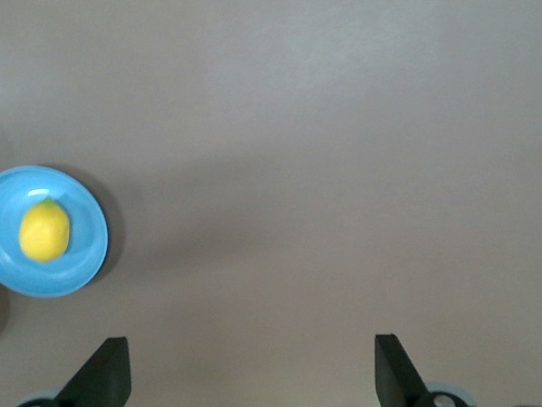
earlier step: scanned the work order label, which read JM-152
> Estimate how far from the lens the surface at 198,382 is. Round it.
28 inches.
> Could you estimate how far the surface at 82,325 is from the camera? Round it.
27 inches.
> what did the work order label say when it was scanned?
the work order label read JM-152.
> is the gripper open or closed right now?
the gripper is open, with a wide gap between its two dark fingers.
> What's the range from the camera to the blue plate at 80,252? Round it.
25 inches.
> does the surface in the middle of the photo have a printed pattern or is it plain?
it's plain, with just some soft shadows and a faint sheen.
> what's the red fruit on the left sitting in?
the fruit is yellow, not red; it's in a blue dish
